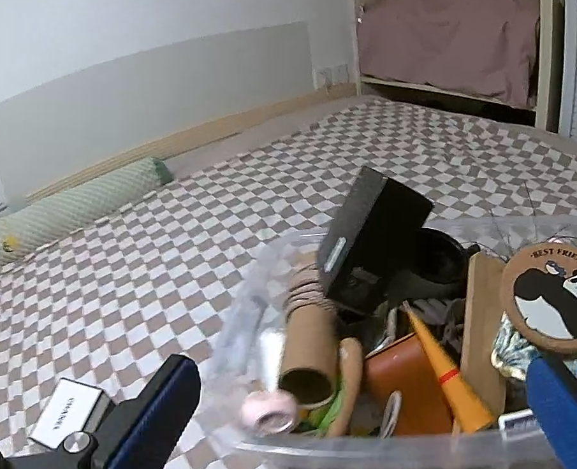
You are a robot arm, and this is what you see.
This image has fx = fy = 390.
> From where this photo was taken, how far away is the black box located at column 373, row 243? Use cm. Just the number.
27.4
> From where this photo was taken, how far away is the long green bolster located at column 44, row 229? Use cm. Just the number.
94.6
> From where this photo was taken, how far away is the small white-labelled box located at column 66, row 411? Use cm. Just the number.
43.3
> From where this photo was taken, how far away is the round panda coaster located at column 562, row 296? Use cm. Just the number.
23.0
